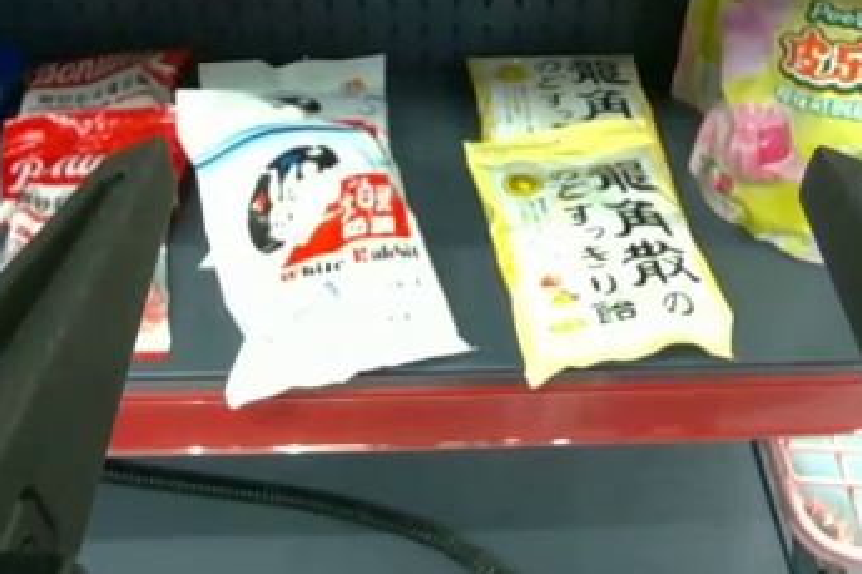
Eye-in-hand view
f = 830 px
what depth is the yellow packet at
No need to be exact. Maybe 484 mm.
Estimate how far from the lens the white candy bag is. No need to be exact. The depth is 458 mm.
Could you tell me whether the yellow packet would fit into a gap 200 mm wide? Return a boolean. True
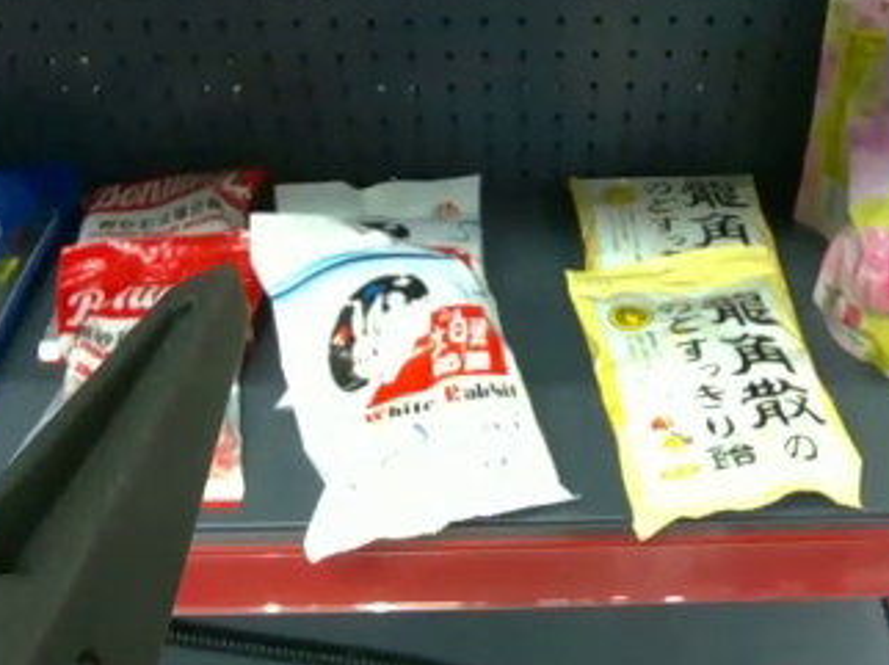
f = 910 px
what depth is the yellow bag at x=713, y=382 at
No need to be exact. Maybe 486 mm.
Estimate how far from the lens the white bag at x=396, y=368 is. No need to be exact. The depth is 462 mm.
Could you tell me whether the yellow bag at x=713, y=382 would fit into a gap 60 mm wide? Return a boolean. False
